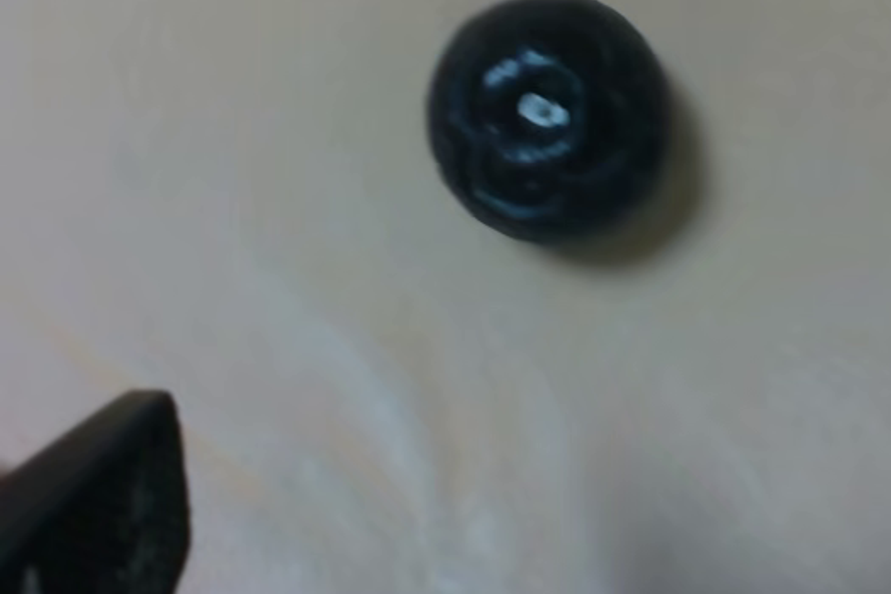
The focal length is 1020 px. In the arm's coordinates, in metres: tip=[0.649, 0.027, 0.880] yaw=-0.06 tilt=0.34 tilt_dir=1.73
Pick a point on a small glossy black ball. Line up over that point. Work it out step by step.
Small glossy black ball: at (549, 112)
Spot straight below the gripper: (601, 277)
Offset right in the image: about -0.011 m
Offset up in the image: about 0.042 m
Image right, in the arm's axes = (cos(yaw), sin(yaw)) = (cos(-0.06), sin(-0.06)) = (0.998, -0.060)
Image up, in the arm's axes = (-sin(yaw), cos(yaw)) = (0.060, 0.998)
Move = offset right * image right + offset up * image up = -0.011 * (0.998, -0.060) + 0.042 * (0.060, 0.998) = (-0.008, 0.043) m
New position = tip + move = (0.649, 0.027) + (-0.008, 0.043) = (0.641, 0.070) m
Length of the move = sqrt((-0.008)^2 + 0.043^2) = 0.044 m
Lined up before the move (within 0.02 m)? 0.044 >= 0.02, so no
